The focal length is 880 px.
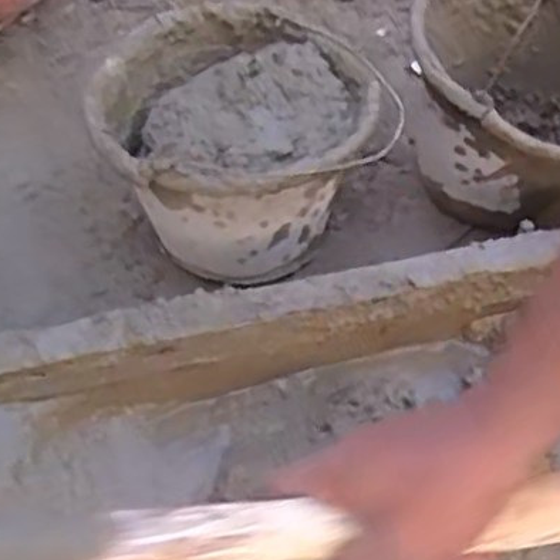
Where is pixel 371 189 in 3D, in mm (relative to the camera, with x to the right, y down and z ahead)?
(118, -113, 1124)

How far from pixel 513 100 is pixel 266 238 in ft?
1.376

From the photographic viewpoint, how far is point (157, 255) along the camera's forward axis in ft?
3.506

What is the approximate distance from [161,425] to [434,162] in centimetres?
44.4

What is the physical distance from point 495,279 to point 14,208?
61.3 centimetres

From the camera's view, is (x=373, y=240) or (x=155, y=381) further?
(x=373, y=240)

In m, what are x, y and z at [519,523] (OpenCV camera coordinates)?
(0.120, 0.121, 0.421)

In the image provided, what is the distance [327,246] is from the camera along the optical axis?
1.063 m

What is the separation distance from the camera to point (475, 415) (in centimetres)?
38.7

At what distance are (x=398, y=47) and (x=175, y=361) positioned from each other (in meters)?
0.626

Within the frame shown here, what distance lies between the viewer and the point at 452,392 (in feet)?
2.914

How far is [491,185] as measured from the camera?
3.262ft

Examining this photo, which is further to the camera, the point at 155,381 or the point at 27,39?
the point at 27,39

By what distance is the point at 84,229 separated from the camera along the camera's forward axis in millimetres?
1100

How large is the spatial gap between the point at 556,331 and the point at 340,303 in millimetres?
495

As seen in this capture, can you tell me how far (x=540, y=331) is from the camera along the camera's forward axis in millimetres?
378

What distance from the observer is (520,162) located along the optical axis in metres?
0.950

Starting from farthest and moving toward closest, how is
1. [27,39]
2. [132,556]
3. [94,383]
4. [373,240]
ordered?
[27,39] > [373,240] > [94,383] > [132,556]

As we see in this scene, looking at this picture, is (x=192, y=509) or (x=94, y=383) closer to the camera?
(x=192, y=509)

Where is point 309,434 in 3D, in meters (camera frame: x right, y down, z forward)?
(0.030, 0.159, 0.887)

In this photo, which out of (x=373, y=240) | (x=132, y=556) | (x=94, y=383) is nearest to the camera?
(x=132, y=556)

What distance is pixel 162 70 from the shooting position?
41.16 inches

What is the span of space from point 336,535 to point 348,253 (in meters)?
0.656
